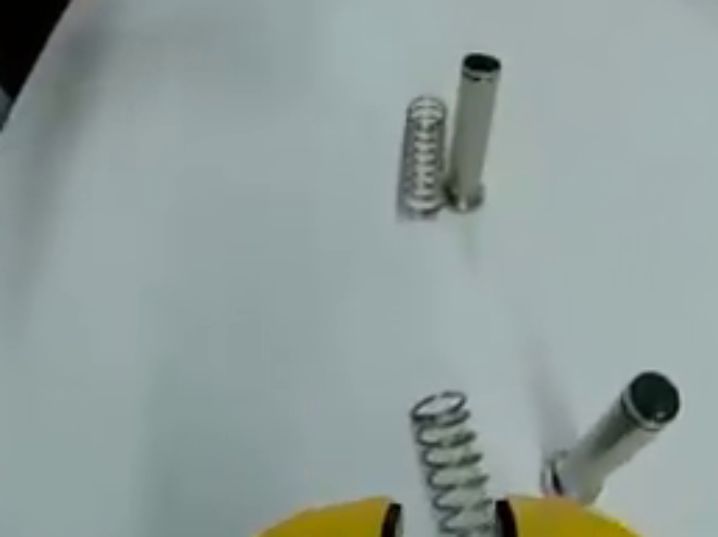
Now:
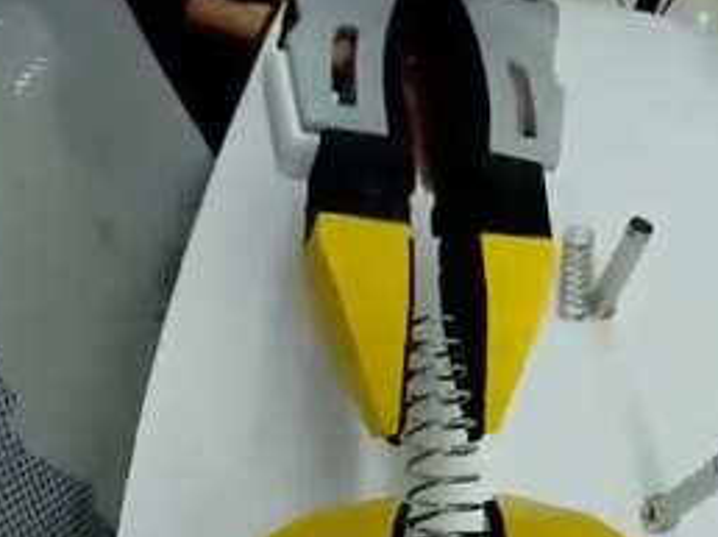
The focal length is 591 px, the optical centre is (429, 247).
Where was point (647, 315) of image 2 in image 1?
[520, 200]
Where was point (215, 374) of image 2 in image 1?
out of view
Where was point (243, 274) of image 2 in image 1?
[24, 221]
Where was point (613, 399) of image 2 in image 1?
[485, 312]
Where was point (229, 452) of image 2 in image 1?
out of view
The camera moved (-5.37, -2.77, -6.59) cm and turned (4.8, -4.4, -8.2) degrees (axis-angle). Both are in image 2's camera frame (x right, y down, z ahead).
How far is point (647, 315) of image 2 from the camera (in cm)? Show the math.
Same point in image 1: (520, 200)
Lens distortion: too large to triangulate
Depth by eye ≈ 28.1 cm
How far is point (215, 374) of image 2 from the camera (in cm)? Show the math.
Same point in image 1: out of view, so can't triangulate
Depth by eye ≈ 23.3 cm
